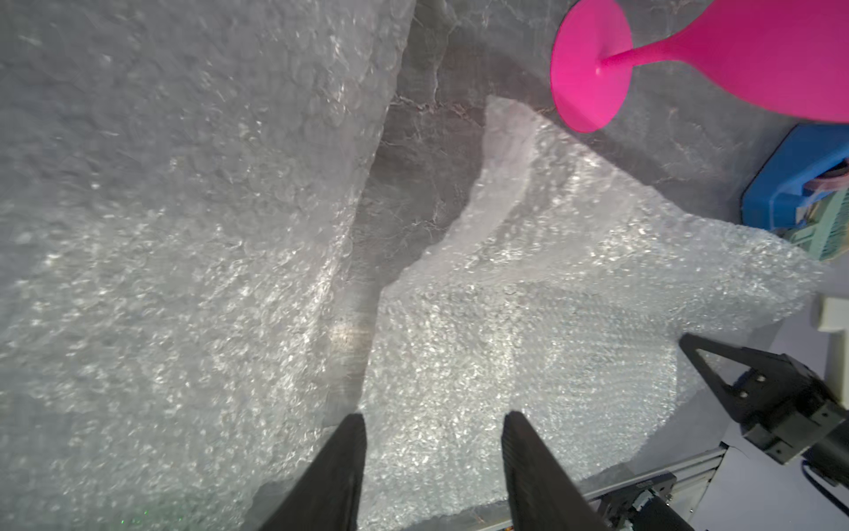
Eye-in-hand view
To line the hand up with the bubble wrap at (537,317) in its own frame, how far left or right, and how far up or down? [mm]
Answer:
right by 89 / down by 58
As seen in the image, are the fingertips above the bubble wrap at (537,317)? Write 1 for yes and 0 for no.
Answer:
0
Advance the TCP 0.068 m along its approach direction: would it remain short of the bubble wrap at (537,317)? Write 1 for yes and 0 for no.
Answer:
1
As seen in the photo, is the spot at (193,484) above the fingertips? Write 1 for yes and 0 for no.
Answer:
0
